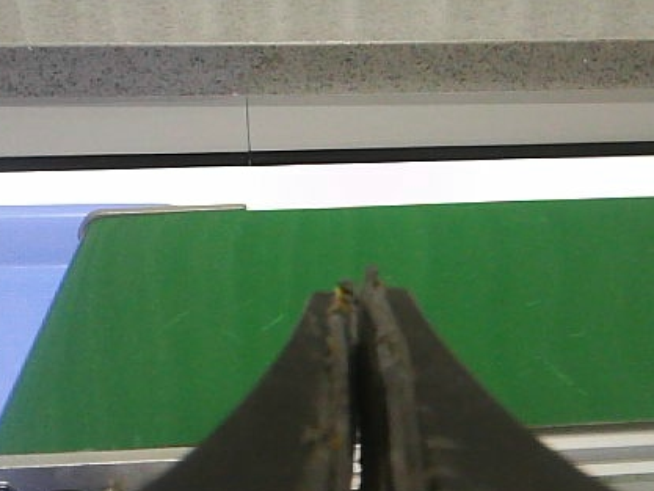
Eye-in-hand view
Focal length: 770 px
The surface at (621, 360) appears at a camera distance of 28.3 cm.
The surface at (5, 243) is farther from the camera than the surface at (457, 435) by 37.7 cm.
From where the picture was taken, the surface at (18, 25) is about 55.4 cm away.
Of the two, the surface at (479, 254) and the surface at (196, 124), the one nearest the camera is the surface at (479, 254).
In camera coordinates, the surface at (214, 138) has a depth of 56.5 cm.
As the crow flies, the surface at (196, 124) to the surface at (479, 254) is 28.5 cm.
